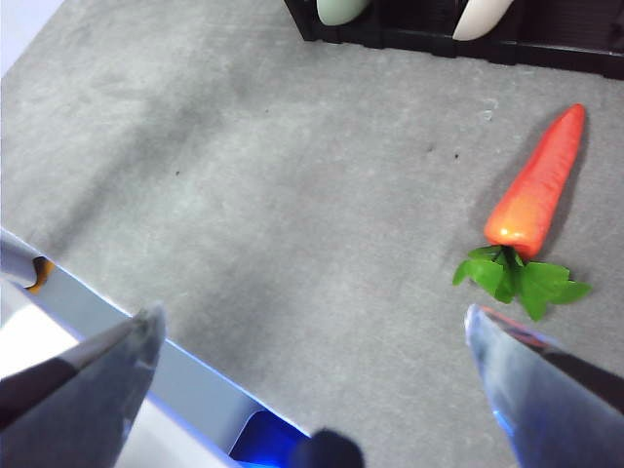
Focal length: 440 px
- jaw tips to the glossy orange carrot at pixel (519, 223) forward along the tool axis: 166 mm
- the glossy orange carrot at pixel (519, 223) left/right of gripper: right
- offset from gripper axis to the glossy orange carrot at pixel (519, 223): right by 136 mm / down by 30 mm
